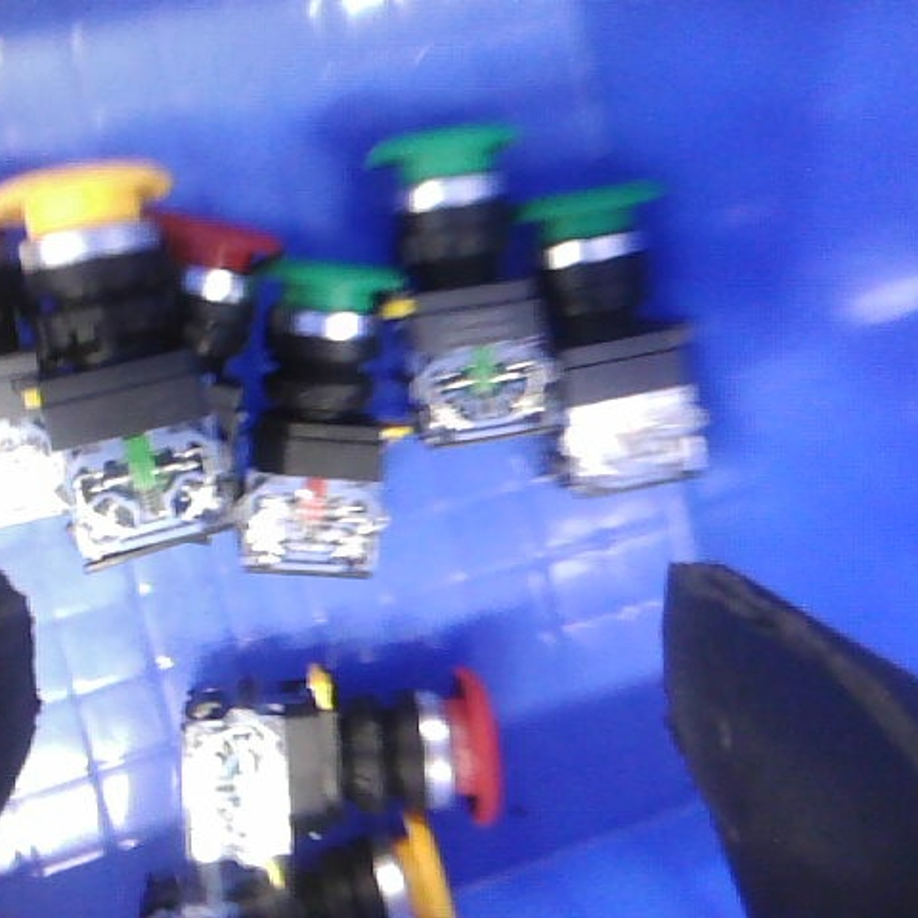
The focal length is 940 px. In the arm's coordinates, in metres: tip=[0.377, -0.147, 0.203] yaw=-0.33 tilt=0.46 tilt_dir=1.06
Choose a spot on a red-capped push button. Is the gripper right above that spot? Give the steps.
Red-capped push button: at (203, 243)
Going straight down, the gripper lands at: (279, 586)
Gap right in the picture: about -0.024 m
Gap up in the picture: about 0.082 m
Picture right, in the arm's axes = (cos(yaw), sin(yaw)) = (cos(-0.33), sin(-0.33)) = (0.946, -0.324)
Picture up, in the arm's axes = (-sin(yaw), cos(yaw)) = (0.324, 0.946)
Move = gap right * picture right + gap up * picture up = -0.024 * (0.946, -0.324) + 0.082 * (0.324, 0.946) = (0.004, 0.085) m
New position = tip + move = (0.377, -0.147) + (0.004, 0.085) = (0.381, -0.062) m
Distance to move = sqrt(0.004^2 + 0.085^2) = 0.085 m
Lined up (within 0.02 m)? 0.085 >= 0.02, so no
